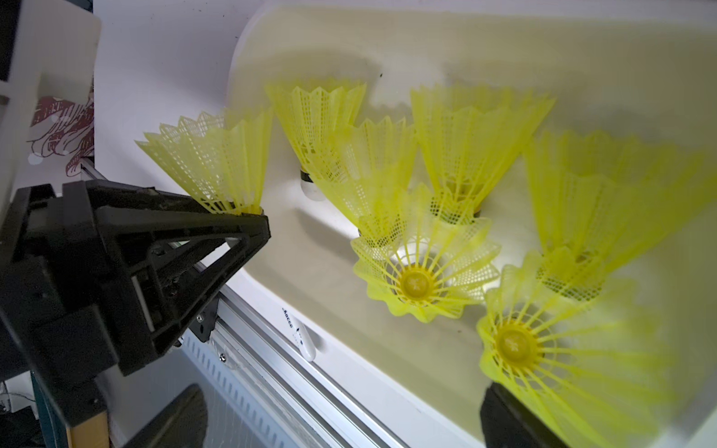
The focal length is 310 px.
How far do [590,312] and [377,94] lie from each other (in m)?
0.160

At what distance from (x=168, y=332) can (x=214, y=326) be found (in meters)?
0.235

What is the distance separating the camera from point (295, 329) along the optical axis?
0.261 m

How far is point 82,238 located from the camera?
0.361 feet

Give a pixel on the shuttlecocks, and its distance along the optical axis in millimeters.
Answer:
[470,138], 153 millimeters

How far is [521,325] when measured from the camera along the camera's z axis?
15.6cm

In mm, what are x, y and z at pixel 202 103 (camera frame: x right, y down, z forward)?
(-163, -116, 306)

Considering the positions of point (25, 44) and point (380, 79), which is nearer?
point (25, 44)

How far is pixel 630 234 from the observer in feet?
0.419

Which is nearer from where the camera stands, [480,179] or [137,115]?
[480,179]

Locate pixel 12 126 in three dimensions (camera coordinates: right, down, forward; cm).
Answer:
(-11.9, -3.1, 9.7)

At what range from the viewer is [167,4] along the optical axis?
0.315 m

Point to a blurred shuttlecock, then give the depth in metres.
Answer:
(541,360), 0.147 metres

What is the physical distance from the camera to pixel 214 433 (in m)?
0.372

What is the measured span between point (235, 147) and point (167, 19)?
266 mm

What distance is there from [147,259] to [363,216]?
0.112 meters

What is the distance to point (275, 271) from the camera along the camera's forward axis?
214mm

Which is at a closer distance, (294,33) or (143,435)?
(143,435)

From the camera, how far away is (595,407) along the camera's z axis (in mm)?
123
